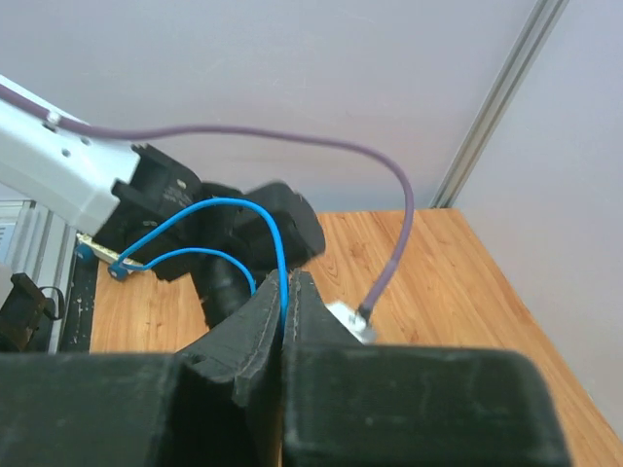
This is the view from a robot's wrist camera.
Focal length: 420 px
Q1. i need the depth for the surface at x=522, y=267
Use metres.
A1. 0.752 metres

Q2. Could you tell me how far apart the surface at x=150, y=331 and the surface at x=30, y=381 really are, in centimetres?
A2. 59.2 centimetres

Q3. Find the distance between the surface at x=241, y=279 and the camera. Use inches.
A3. 13.3 inches

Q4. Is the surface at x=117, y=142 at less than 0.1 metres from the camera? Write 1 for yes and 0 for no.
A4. 0

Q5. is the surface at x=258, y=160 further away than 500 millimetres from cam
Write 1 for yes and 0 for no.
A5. 1

